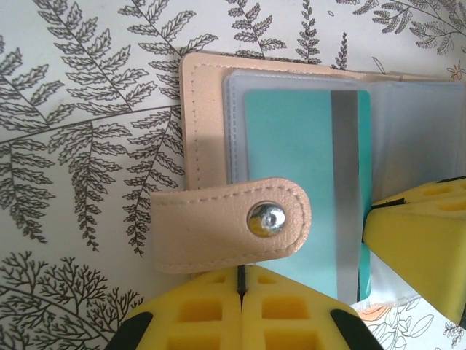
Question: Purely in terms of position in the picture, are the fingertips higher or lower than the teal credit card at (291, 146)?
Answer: Lower

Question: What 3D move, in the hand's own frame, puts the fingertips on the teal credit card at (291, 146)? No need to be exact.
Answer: Right 2cm, up 4cm, forward 2cm

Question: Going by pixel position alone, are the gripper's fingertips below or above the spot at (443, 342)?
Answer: Above

